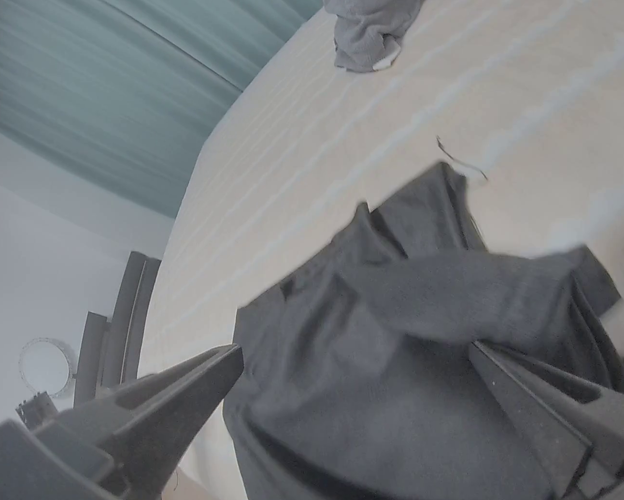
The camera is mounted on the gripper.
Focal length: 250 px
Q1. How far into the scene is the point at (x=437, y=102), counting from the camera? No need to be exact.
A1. ~18 cm.

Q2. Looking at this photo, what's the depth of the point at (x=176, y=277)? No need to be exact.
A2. ~67 cm.

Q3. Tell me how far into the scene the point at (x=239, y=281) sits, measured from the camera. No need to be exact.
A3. ~35 cm.

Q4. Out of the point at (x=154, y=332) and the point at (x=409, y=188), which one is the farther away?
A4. The point at (x=154, y=332).

